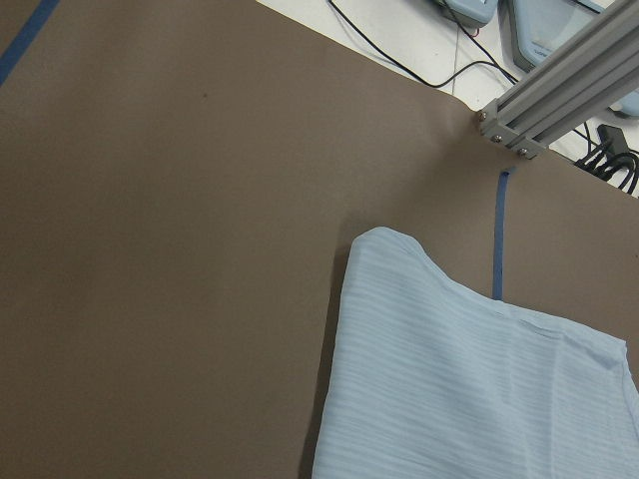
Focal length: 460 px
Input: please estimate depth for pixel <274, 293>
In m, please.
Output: About 0.313 m
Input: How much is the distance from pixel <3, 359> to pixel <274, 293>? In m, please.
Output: About 0.154 m
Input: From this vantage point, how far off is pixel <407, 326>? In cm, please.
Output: About 34.5 cm
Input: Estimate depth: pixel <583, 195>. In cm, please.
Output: About 48.8 cm
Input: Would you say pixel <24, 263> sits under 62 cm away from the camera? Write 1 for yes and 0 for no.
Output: 1
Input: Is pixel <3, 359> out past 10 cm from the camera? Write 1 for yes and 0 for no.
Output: 1
